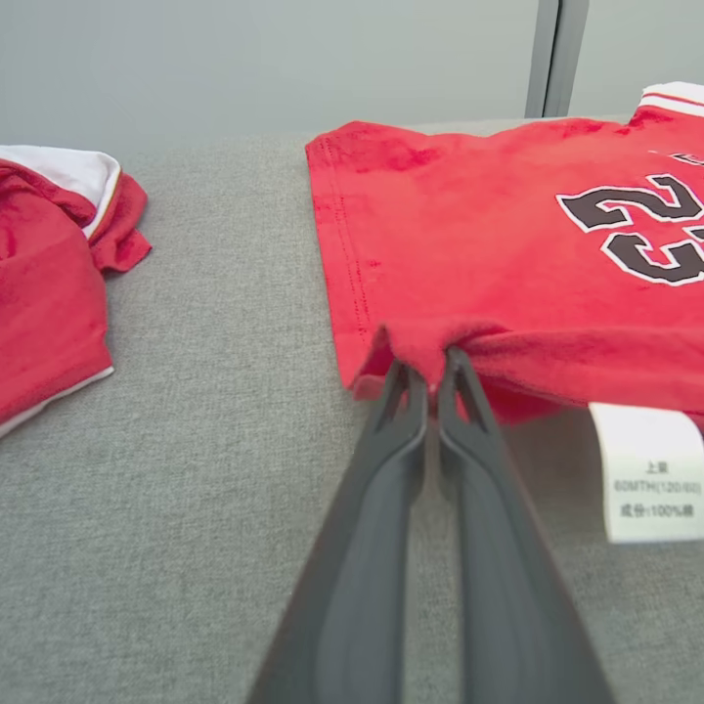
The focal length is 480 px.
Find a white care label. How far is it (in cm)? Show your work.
Position in the image: (650, 473)
Opposite edges: (645, 408), (662, 541)
Span in pixels = √((662 - 645)² + (541 - 408)²) = 134 px
Real span ≈ 3.0 cm
Depth = focal length · real span / span in pixels = 480 · 3.0 / 134 = 10.7 cm
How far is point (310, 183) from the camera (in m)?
0.29
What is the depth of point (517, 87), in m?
0.75
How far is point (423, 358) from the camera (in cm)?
9.5
